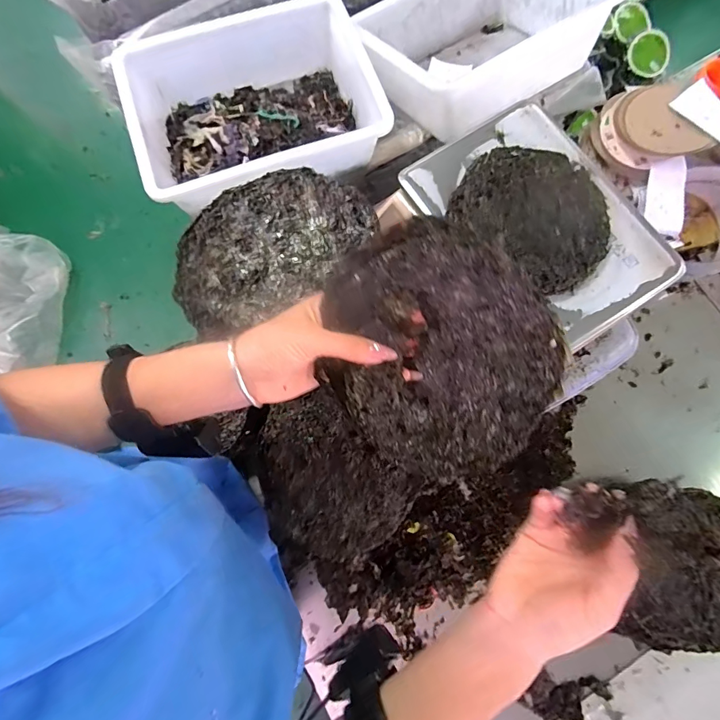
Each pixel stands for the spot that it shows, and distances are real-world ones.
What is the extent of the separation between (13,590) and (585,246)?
590mm

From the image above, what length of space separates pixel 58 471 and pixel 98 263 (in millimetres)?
1567

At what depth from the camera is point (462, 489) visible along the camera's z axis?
743 millimetres

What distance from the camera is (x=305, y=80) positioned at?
0.71 metres

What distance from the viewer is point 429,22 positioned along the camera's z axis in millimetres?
727

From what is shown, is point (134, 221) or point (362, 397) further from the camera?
point (134, 221)

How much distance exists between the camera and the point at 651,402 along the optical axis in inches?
30.24

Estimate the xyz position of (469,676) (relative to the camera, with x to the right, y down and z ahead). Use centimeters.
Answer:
(8.1, 23.4, 30.9)

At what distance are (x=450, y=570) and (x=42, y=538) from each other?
2.134 ft

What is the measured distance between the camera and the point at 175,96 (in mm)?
674

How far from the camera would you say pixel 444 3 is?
2.357ft

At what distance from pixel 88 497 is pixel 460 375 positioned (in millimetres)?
272

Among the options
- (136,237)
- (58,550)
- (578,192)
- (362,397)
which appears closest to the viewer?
(58,550)

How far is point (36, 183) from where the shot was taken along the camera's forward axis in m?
1.56

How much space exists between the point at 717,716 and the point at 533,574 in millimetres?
642

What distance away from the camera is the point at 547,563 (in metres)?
0.32

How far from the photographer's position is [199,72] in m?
0.66

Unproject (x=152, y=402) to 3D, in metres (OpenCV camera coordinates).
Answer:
(-0.158, 0.032, 0.319)

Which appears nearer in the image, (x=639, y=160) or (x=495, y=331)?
(x=495, y=331)

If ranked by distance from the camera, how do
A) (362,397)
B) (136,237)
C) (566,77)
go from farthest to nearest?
(136,237) → (566,77) → (362,397)

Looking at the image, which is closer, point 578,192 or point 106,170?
point 578,192

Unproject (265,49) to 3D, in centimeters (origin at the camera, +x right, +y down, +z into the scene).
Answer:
(-14.9, -48.9, 66.0)

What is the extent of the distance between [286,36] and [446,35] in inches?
11.96
